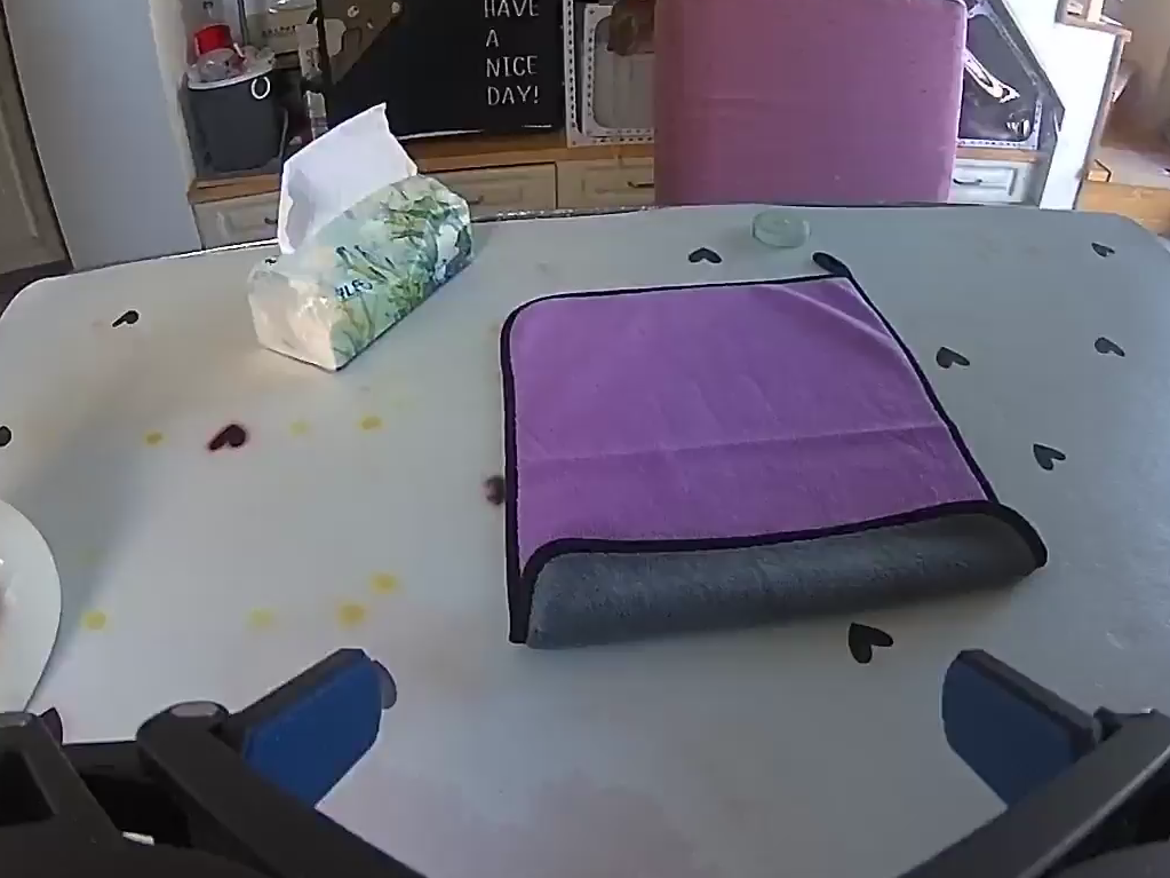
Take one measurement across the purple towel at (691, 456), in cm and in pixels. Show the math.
Physical span ≈ 30.4 cm
Edges: (494, 479), (956, 426)
Span in pixels = √((956 − 494)² + (479 − 426)²) = 465 px
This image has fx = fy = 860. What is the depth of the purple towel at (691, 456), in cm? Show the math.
Distance from the camera = focal length × physical span ÷ span in pixels = 860 × 30.4 ÷ 465 = 56.2 cm
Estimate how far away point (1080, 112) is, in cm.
217.9
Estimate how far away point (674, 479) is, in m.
0.51
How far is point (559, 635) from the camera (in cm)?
41.5
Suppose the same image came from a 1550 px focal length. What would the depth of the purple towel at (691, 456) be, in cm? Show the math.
Distance from the camera = focal length × physical span ÷ span in pixels = 1550 × 30.4 ÷ 465 = 101.3 cm
